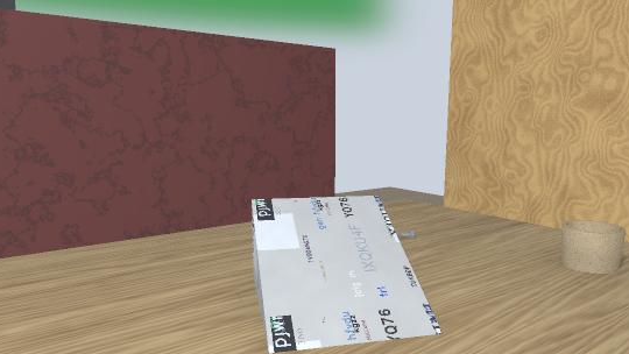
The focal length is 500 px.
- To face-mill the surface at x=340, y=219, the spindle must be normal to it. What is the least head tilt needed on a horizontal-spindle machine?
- 65 deg
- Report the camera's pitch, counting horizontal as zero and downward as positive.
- 7 deg
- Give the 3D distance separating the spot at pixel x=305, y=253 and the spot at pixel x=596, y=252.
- 27.9 cm
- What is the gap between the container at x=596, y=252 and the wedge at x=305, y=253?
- 18.3 cm
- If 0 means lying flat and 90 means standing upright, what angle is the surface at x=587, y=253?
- 87 deg
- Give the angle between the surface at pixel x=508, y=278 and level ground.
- 0 deg
